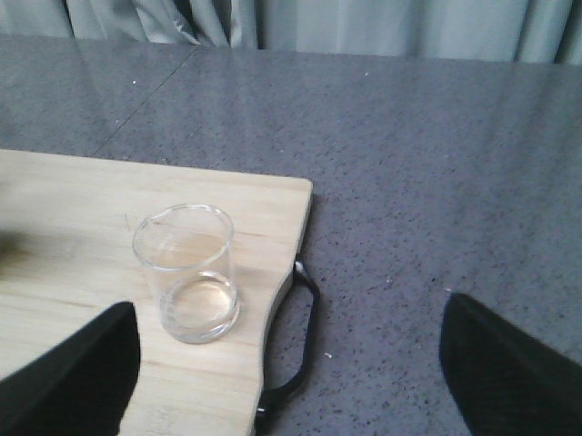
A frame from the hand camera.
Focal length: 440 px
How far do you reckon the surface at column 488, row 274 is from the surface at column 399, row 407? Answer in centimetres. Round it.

12 centimetres

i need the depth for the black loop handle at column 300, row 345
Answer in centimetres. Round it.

26 centimetres

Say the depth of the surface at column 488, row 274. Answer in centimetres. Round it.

30 centimetres

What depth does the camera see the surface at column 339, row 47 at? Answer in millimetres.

619 millimetres

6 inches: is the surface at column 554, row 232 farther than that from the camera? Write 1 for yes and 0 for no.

1

